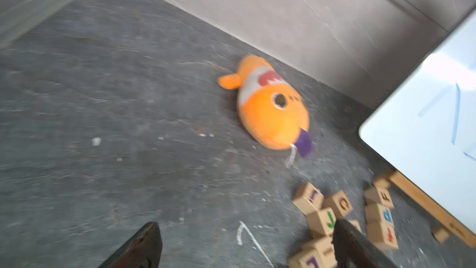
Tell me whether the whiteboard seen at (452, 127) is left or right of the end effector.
It's right for the whiteboard.
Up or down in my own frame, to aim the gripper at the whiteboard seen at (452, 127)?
It's down.
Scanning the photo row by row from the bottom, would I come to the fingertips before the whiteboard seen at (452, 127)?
Yes.
